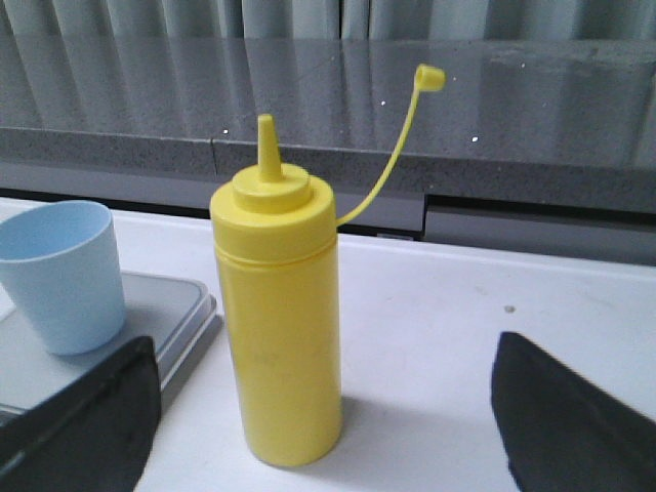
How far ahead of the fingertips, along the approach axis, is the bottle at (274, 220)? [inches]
4.7in
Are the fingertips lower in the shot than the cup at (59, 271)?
yes
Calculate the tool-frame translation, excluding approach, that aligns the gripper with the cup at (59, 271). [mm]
162mm to the left, 56mm down
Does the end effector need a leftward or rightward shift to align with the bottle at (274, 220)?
left
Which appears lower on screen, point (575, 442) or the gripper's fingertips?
point (575, 442)
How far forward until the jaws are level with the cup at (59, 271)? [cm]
17.6cm
